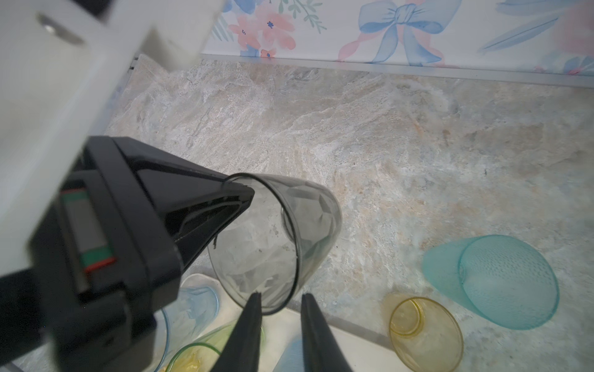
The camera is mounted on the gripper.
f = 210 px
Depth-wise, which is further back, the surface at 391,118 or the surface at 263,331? the surface at 391,118
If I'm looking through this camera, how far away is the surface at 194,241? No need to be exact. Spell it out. twelve centimetres
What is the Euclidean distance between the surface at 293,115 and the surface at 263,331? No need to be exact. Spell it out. thirty-seven centimetres
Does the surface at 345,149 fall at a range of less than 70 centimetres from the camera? yes
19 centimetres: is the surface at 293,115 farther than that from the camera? yes
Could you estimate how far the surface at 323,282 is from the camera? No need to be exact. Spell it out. thirty-four centimetres
